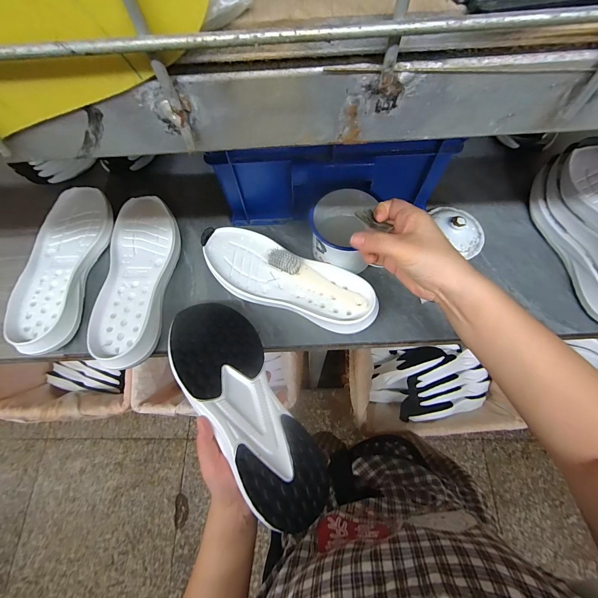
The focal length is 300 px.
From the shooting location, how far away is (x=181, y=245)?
52.1 cm

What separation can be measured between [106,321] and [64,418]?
665 millimetres

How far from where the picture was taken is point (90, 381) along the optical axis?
3.522 ft

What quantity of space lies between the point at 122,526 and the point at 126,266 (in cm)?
130.2

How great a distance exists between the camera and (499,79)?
9.7 centimetres

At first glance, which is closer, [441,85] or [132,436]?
[441,85]

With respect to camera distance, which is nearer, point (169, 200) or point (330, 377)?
point (169, 200)

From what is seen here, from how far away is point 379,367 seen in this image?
0.976 m

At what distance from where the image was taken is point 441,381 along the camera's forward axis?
2.865ft

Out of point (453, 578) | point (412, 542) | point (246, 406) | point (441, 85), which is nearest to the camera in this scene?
point (441, 85)

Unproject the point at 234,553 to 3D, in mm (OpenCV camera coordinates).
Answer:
(-71, 279, 332)

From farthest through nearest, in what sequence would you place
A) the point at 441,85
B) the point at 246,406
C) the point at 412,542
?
the point at 246,406 → the point at 412,542 → the point at 441,85

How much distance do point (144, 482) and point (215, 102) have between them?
1578 mm

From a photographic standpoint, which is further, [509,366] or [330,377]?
[330,377]

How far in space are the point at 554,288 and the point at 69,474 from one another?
1.797 meters

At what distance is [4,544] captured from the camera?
1268 mm

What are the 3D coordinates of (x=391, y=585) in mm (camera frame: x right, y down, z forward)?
(63, 195, 206)

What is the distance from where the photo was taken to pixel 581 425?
0.822ft

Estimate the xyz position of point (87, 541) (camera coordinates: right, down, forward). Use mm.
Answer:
(-856, 982, 1229)

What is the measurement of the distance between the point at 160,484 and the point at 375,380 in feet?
3.349

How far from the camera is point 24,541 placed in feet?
4.115

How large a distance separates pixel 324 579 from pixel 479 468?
134.6 centimetres

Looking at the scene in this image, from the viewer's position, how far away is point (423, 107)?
0.105 m
